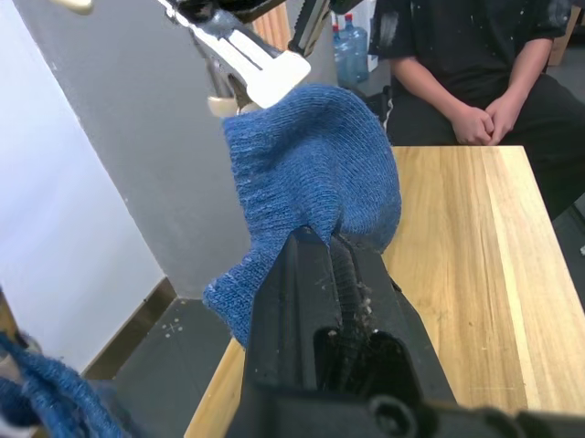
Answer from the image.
I need the actual distance from the surface at (558, 366) to the person at (475, 64), not the on-screen one. I need it in centimeters.
~83.1 cm
In terms of depth, which comes first from the camera: the surface at (235, 24) or the person at (475, 64)?
the surface at (235, 24)
Estimate how far the surface at (383, 162) lies from the surface at (488, 373) in the physical scene. I need it in centimeters.
~23.7 cm
Estimate the distance from the camera to the surface at (331, 168). I need it in centimeters.
~10.8 cm
i need the depth for the surface at (488, 373)
I need it in centimeters.
~26.9 cm
In terms of distance from the camera, does the surface at (318, 189) exceed the surface at (510, 245)? (yes/no)
no
depth check: the surface at (558, 366) vs the surface at (383, 162), which is farther
the surface at (558, 366)
Distance, the surface at (510, 245) to the surface at (331, 168)? I need it in centimeters.
~33.6 cm
